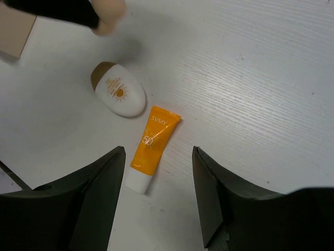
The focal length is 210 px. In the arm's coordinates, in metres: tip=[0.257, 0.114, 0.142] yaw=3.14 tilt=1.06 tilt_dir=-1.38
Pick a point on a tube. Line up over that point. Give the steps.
Tube: pixel (153, 145)
Where the gripper would land: (193, 154)
Error right in the image ≈ -0.049 m
Error up in the image ≈ 0.012 m
Image right, in the arm's axes = (cos(yaw), sin(yaw)) = (cos(3.14), sin(3.14)) = (-1.000, 0.002)
Image up, in the arm's axes = (-sin(yaw), cos(yaw)) = (-0.002, -1.000)
Move = error right × image right + error up × image up = -0.049 × (-1.000, 0.002) + 0.012 × (-0.002, -1.000) = (0.049, -0.012) m
Target = tip + move = (0.257, 0.114) + (0.049, -0.012) = (0.306, 0.102) m
Distance to move = √(0.049² + (-0.012)²) = 0.050 m
Lined up to begin with (within 0.02 m)? 0.050 ≥ 0.02, so no
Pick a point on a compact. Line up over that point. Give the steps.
Compact: pixel (120, 95)
Where the gripper would land: (193, 154)
Error right in the image ≈ -0.099 m
Error up in the image ≈ 0.082 m
Image right, in the arm's axes = (cos(yaw), sin(yaw)) = (cos(3.14), sin(3.14)) = (-1.000, 0.002)
Image up, in the arm's axes = (-sin(yaw), cos(yaw)) = (-0.002, -1.000)
Move = error right × image right + error up × image up = -0.099 × (-1.000, 0.002) + 0.082 × (-0.002, -1.000) = (0.099, -0.082) m
Target = tip + move = (0.257, 0.114) + (0.099, -0.082) = (0.356, 0.032) m
Distance to move = √(0.099² + (-0.082)²) = 0.129 m
Lined up to begin with (within 0.02 m)? 0.129 ≥ 0.02, so no
